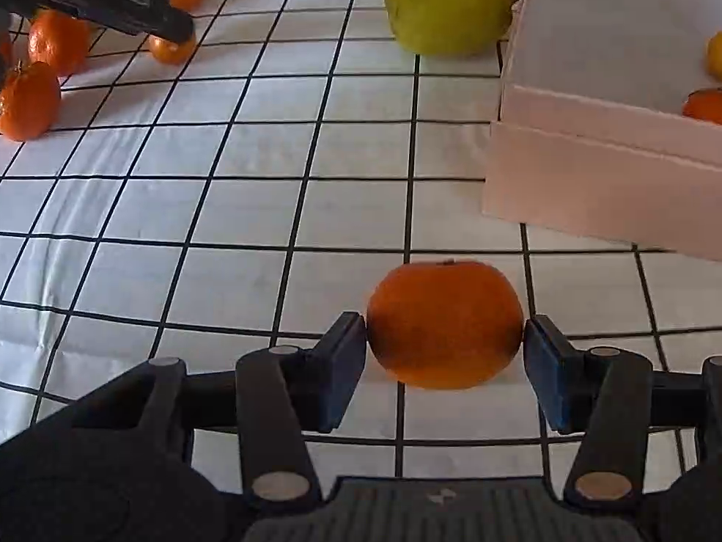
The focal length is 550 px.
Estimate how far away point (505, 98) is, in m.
0.18
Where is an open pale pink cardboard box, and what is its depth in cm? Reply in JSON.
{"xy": [692, 202], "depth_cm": 19.3}
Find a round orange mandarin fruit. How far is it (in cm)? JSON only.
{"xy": [443, 325], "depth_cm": 11.9}
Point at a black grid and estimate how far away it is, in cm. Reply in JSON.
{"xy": [289, 158], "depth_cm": 25.0}
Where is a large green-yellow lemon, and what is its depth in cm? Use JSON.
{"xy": [449, 6], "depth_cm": 26.9}
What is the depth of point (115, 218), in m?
0.22
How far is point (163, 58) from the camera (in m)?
0.30
